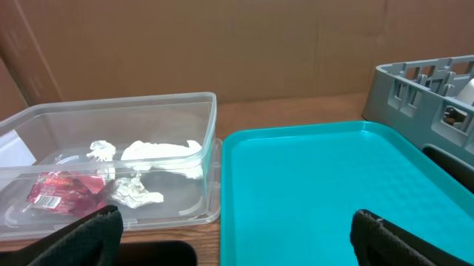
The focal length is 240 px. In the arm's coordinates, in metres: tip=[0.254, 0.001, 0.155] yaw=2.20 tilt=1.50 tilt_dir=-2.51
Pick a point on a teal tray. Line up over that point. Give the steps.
Teal tray: at (309, 173)
Going straight down, the gripper lands: below the image
Offset right in the image ~ 0.099 m
Offset up in the image ~ 0.212 m
Image right, in the arm's axes = (cos(yaw), sin(yaw)) = (cos(2.20), sin(2.20)) = (-0.589, 0.808)
Image up, in the arm's axes = (-sin(yaw), cos(yaw)) = (-0.808, -0.589)
Move = offset right * image right + offset up * image up = 0.099 * (-0.589, 0.808) + 0.212 * (-0.808, -0.589) = (-0.230, -0.045) m
Target = tip + move = (0.254, 0.001) + (-0.230, -0.045) = (0.024, -0.044) m
Length of the move = sqrt((-0.230)**2 + (-0.045)**2) = 0.234 m
Lined up before moving (within 0.02 m)? 0.234 >= 0.02, so no
